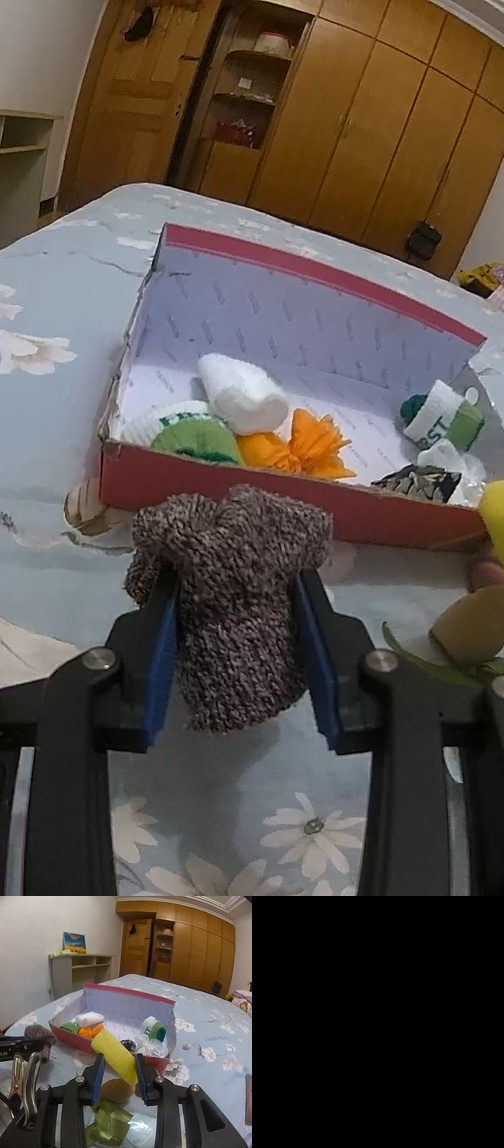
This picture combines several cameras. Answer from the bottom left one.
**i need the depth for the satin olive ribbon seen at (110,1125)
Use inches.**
4.0 inches

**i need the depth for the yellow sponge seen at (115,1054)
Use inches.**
4.6 inches

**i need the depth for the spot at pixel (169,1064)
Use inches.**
9.0 inches

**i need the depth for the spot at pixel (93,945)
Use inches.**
75.1 inches

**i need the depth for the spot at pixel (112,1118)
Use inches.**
4.3 inches

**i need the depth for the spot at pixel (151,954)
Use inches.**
111.2 inches

